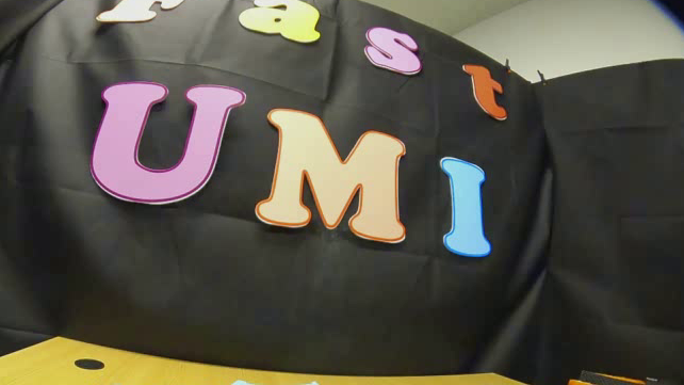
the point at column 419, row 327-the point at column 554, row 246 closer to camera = point at column 419, row 327
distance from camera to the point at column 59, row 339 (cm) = 43
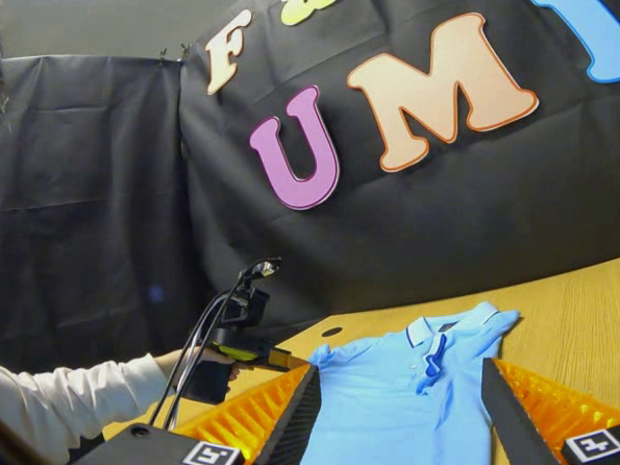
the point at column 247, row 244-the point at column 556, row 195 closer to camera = point at column 556, row 195
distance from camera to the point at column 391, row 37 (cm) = 64
